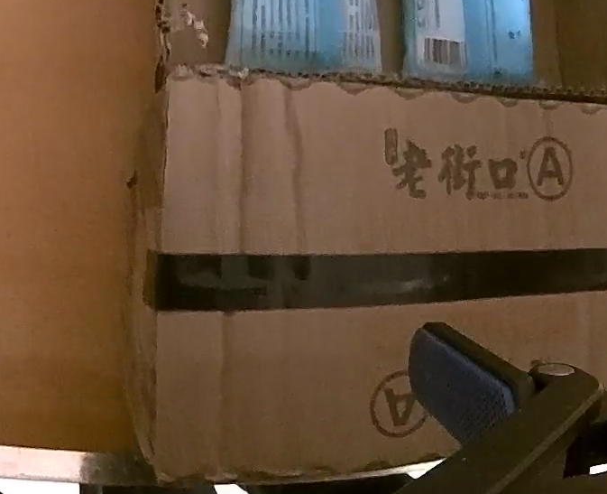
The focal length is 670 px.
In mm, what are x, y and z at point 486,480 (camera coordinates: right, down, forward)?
(21, 26, 70)

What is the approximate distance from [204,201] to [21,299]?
0.12 m

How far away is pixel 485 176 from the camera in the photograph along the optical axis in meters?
0.23

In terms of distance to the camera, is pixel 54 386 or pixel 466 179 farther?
pixel 54 386

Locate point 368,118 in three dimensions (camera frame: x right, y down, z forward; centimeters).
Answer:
(2.2, -4.2, 21.8)

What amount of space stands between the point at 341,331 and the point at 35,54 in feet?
0.57

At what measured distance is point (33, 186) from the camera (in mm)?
267

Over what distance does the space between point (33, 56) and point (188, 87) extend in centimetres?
10.9

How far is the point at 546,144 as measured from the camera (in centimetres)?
24.1

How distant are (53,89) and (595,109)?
8.95 inches

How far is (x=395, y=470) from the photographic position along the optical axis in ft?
0.75

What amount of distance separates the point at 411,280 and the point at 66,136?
156mm

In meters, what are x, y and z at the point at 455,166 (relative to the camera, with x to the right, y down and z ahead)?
(0.053, -0.027, 0.229)

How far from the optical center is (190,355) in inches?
7.98

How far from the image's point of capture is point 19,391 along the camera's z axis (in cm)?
26.8

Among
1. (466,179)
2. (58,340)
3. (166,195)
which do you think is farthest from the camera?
(58,340)

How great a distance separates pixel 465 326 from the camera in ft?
0.76

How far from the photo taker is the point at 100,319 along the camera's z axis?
27.8 centimetres

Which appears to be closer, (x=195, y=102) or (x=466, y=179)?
(x=195, y=102)

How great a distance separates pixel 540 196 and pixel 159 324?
145 millimetres

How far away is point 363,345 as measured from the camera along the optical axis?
0.22 metres

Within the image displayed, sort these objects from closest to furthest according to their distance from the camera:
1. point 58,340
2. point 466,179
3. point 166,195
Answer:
point 166,195
point 466,179
point 58,340

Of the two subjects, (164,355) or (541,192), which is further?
(541,192)
